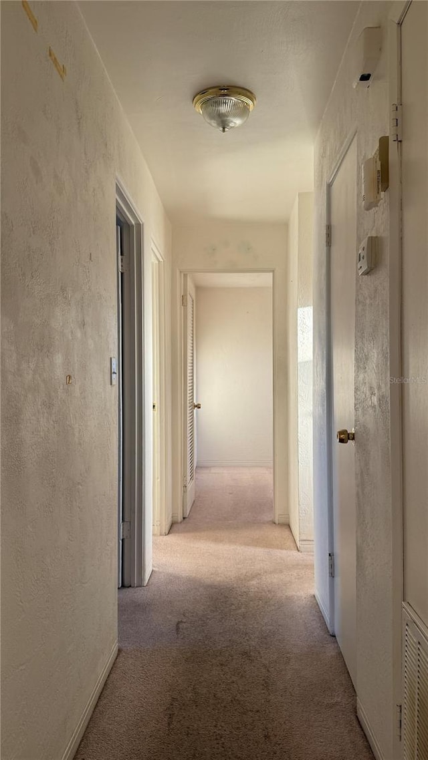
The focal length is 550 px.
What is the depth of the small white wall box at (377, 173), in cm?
149.8
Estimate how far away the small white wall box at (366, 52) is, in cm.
156.8
